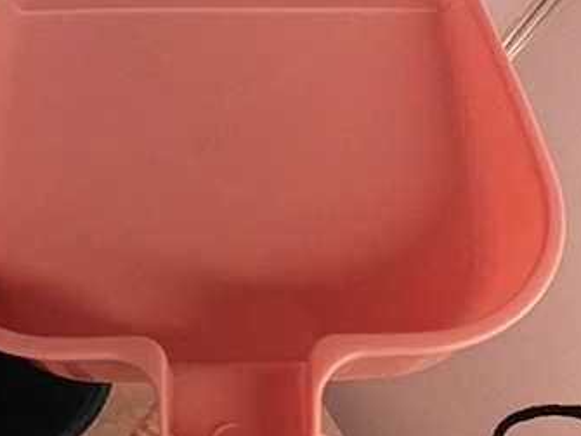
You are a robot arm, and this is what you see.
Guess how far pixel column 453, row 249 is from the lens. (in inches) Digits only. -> 5.9
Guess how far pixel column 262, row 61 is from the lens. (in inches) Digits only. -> 6.7
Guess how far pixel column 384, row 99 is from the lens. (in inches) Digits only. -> 6.5
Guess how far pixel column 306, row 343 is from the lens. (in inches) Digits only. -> 5.4
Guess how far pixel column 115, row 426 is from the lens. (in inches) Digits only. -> 26.3
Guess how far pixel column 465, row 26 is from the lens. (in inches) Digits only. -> 6.7
